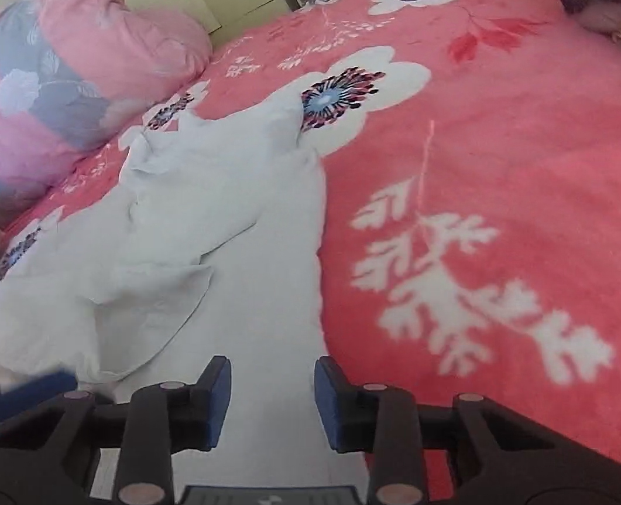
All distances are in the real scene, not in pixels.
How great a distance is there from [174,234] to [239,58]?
649mm

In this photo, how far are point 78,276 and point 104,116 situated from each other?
59.3 centimetres

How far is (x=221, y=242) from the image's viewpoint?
0.312 m

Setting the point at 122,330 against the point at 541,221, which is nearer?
the point at 541,221

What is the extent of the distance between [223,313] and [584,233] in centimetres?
19.7

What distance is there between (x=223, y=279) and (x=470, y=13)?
0.467 meters

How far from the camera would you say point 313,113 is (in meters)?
0.443

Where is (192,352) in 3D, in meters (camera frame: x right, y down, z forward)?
(-0.065, 0.056, 0.233)

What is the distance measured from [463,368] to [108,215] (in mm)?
471

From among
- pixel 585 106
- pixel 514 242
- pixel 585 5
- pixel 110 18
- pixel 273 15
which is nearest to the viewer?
pixel 514 242

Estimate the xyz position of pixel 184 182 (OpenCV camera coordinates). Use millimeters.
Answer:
(-130, -74, 438)

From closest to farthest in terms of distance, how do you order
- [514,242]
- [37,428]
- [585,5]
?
[37,428]
[514,242]
[585,5]

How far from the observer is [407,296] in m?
0.196

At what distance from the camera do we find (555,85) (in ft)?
0.915

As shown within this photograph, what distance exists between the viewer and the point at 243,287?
0.258m

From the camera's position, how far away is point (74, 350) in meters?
0.294

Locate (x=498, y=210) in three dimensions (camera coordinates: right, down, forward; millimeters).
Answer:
(97, -22, 211)

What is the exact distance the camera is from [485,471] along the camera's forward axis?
6.1 cm

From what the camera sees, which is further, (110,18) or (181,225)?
(110,18)

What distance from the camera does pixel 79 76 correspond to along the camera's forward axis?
0.792 meters

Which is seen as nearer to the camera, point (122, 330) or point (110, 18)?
point (122, 330)

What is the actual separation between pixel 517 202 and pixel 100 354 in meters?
0.273

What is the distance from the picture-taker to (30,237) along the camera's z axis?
0.677m
